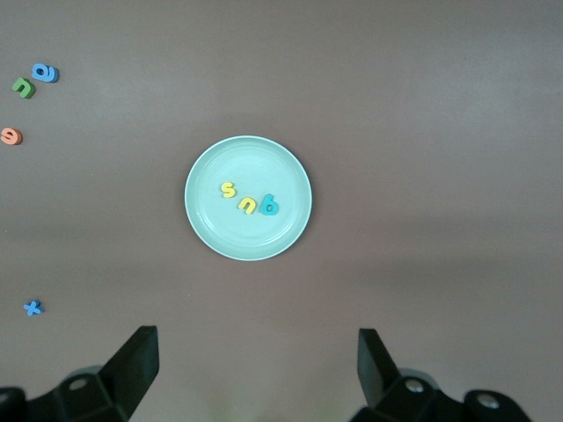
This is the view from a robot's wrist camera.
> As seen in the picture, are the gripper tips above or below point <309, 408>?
above
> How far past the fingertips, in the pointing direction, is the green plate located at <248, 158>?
~39.1 centimeters
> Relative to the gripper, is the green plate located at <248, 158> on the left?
yes
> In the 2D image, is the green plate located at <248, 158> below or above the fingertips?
above
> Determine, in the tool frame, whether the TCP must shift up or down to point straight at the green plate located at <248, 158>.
up
